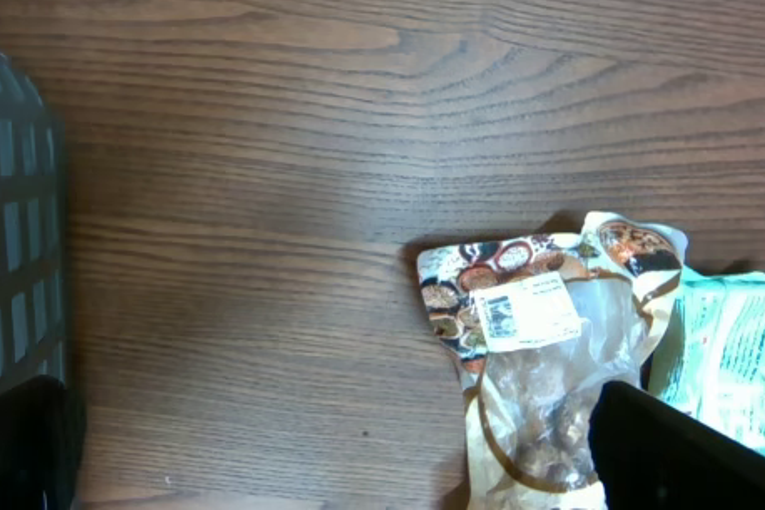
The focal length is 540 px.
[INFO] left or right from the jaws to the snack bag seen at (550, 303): Right.
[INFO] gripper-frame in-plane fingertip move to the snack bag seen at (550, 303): 11.5cm to the right, 9.8cm down.
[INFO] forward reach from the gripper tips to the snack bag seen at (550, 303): 16.6cm.
